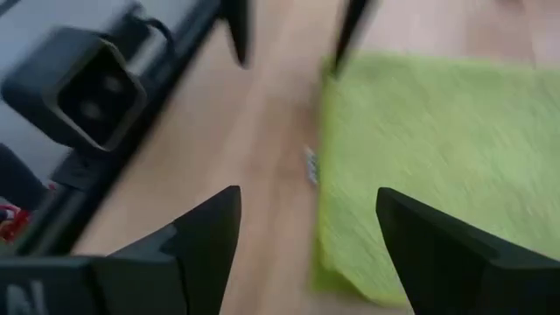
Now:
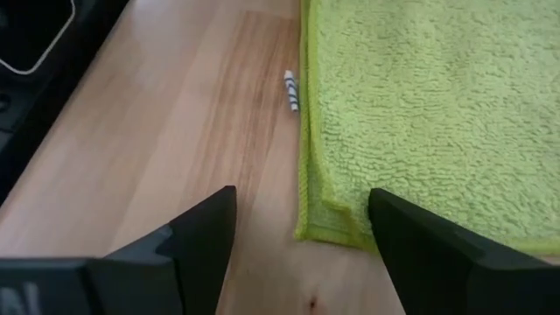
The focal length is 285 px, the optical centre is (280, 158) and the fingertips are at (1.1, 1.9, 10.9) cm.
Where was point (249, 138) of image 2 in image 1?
[273, 204]
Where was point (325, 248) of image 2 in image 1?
[333, 293]
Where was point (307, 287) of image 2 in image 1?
out of view
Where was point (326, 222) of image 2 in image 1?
[334, 271]
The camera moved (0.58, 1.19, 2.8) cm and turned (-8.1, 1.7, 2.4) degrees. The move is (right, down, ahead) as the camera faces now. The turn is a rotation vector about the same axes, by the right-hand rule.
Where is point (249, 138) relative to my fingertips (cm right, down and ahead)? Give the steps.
In image 1: (273, 204)
Lens distortion: small
Without the rotation = (273, 204) rotated by (8.1, -1.7, -2.4) degrees = (266, 164)
Disparity in y = 164 - 138 = 26 px
Pixels from centre = 164 - 158 = 6 px
Depth = (focal length × move down - pixels from centre × move ahead) / disparity = (285 × 1.19 - 6 × 2.8) / 26 = (339.15 - 16.8) / 26 = 322.35 / 26 = 12.4 cm
Right of the camera = (x - centre x) × depth / focal length = (249 - 280) × 12.4 / 285 = -1.3 cm
Down from the camera = (y - centre y) × depth / focal length = (138 - 158) × 12.4 / 285 = -0.9 cm
From the fingertips = (right, down, depth) - fingertips = (-1.3, -0.9, 12.4) - (1.1, 1.9, 10.9) = (-2.4, -2.8, 1.5) cm
Between the fingers? no
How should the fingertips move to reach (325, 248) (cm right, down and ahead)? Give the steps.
In image 1: (333, 293)
Lens distortion: small
Without the rotation = (333, 293) rotated by (8.1, -1.7, -2.4) degrees = (326, 244)
Disparity in y = 244 - 248 = -4 px, too small to triangulate
Depth ≈ 11.0 cm
Right of the camera = (x - centre x) × depth / focal length = (325 - 280) × 11.0 / 285 = 1.7 cm
Down from the camera = (y - centre y) × depth / focal length = (248 - 158) × 11.0 / 285 = 3.5 cm
From the fingertips = (right, down, depth) - fingertips = (1.7, 3.5, 11.0) - (1.1, 1.9, 10.9) = (0.6, 1.6, 0.1) cm
Between the fingers? maybe
